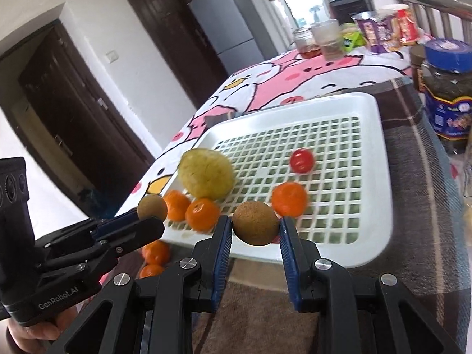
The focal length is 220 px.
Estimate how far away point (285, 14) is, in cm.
262.1
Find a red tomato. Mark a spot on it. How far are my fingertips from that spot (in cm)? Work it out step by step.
Where the fingertips would meet: pixel (254, 226), depth ≈ 12.9 cm
Red tomato: pixel (301, 159), depth ≈ 25.0 cm
Ahead = object depth - fingertip depth = 25.0 - 12.9 = 12.1 cm
Right of the fingertips ≈ 5.5 cm
Down from the fingertips ≈ -4.3 cm
Distance = √(ahead² + right² + down²) = √(12.1² + 5.5² + (-4.3)²) = 14.0 cm
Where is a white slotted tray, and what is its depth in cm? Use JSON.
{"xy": [347, 217], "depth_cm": 19.1}
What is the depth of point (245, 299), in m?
0.18
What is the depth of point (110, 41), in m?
1.32
